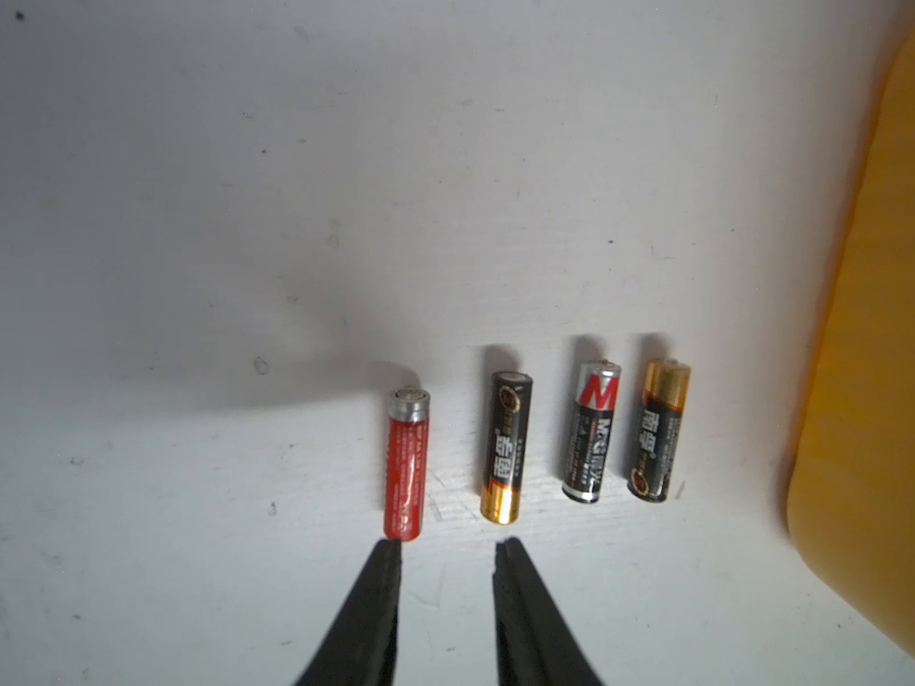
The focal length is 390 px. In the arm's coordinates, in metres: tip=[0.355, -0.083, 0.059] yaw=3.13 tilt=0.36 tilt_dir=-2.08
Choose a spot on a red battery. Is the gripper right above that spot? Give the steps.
Red battery: at (408, 403)
Spot straight below the gripper: (431, 474)
Error right in the image ~ -0.007 m
Error up in the image ~ 0.026 m
Image right, in the arm's axes = (cos(yaw), sin(yaw)) = (cos(3.13), sin(3.13)) = (-1.000, 0.012)
Image up, in the arm's axes = (-sin(yaw), cos(yaw)) = (-0.012, -1.000)
Move = error right * image right + error up * image up = -0.007 * (-1.000, 0.012) + 0.026 * (-0.012, -1.000) = (0.007, -0.026) m
Goal = tip + move = (0.355, -0.083) + (0.007, -0.026) = (0.362, -0.109) m
Distance to move = sqrt(0.007**2 + (-0.026)**2) = 0.027 m
Lined up (within 0.02 m)? 0.027 >= 0.02, so no
